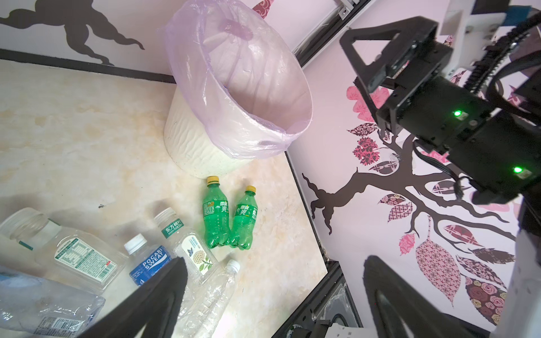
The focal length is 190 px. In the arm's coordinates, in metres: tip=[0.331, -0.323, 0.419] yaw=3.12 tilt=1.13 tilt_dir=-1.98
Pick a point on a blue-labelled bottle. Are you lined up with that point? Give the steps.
Blue-labelled bottle: pixel (149, 262)
Where the gripper would land if lowered straight down: (140, 277)
Offset right in the image ≈ -0.001 m
Offset up in the image ≈ 0.021 m
Image right, in the arm's axes = (cos(yaw), sin(yaw)) = (cos(3.12), sin(3.12)) = (-1.000, 0.022)
Image up, in the arm's axes = (-sin(yaw), cos(yaw)) = (-0.022, -1.000)
Move = offset right * image right + offset up * image up = -0.001 * (-1.000, 0.022) + 0.021 * (-0.022, -1.000) = (0.001, -0.021) m
Goal = tip + move = (0.331, -0.323) + (0.001, -0.021) = (0.332, -0.344) m
Distance to move = sqrt(0.001^2 + (-0.021)^2) = 0.021 m
Lined up (within 0.02 m)? 0.021 >= 0.02, so no
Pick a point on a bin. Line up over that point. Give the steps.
Bin: pixel (190, 140)
Where the gripper would land if lowered straight down: (140, 277)
Offset right in the image ≈ 0.001 m
Offset up in the image ≈ 0.222 m
Image right, in the arm's axes = (cos(yaw), sin(yaw)) = (cos(3.12), sin(3.12)) = (-1.000, 0.022)
Image up, in the arm's axes = (-sin(yaw), cos(yaw)) = (-0.022, -1.000)
Move = offset right * image right + offset up * image up = 0.001 * (-1.000, 0.022) + 0.222 * (-0.022, -1.000) = (-0.006, -0.222) m
Goal = tip + move = (0.331, -0.323) + (-0.006, -0.222) = (0.325, -0.545) m
Distance to move = sqrt((-0.006)^2 + (-0.222)^2) = 0.222 m
Lined up already (within 0.02 m)? 0.222 >= 0.02, so no
